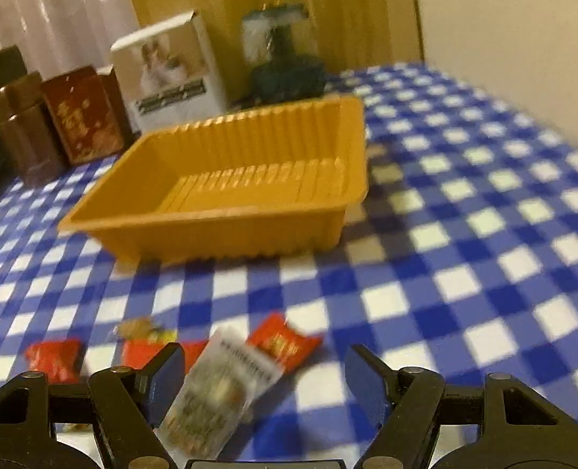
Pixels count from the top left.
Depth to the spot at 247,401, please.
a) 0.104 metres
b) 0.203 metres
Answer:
b) 0.203 metres
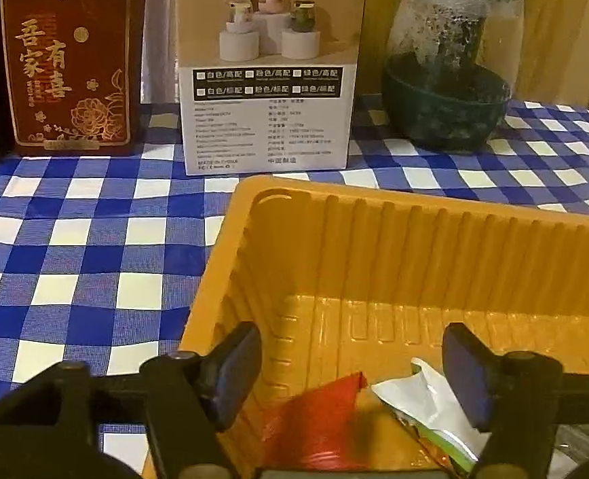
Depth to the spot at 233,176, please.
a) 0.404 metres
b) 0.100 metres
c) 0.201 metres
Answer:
a) 0.404 metres
